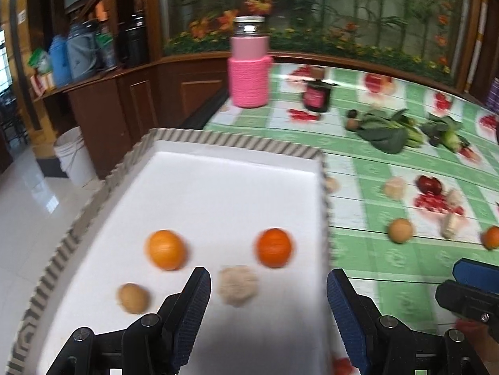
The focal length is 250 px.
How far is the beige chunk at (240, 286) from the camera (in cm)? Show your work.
True size ≈ 2.9 cm
Edges: (218, 286), (257, 286)
Size in the image = 257 − 218 = 39 px
Distance = focal length × true size / size in the image = 250 × 2.9 / 39 = 18.6 cm
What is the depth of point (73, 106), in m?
1.027
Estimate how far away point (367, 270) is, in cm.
20.9
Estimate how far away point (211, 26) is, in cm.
97.0
